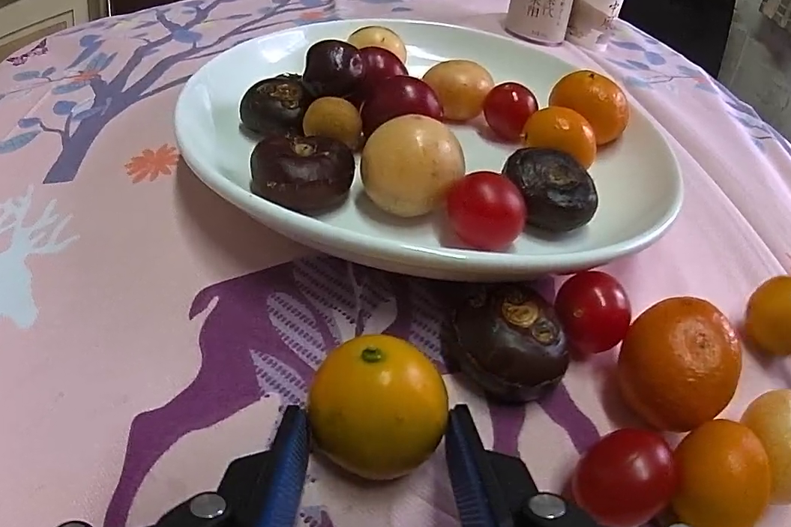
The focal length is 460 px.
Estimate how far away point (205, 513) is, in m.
0.074
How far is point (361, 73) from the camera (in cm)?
19.5
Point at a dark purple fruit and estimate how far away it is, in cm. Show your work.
Position in the image: (299, 172)
Endpoints: (251, 174), (354, 174)
Size in pixels = 354 - 251 = 103 px
Actual size ≈ 4.0 cm
Depth = focal length × actual size / size in pixels = 460 × 4.0 / 103 = 17.9 cm
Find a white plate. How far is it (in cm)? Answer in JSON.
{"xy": [636, 176], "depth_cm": 20.6}
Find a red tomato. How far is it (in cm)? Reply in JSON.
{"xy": [628, 477], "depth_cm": 10.2}
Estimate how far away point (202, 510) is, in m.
0.075
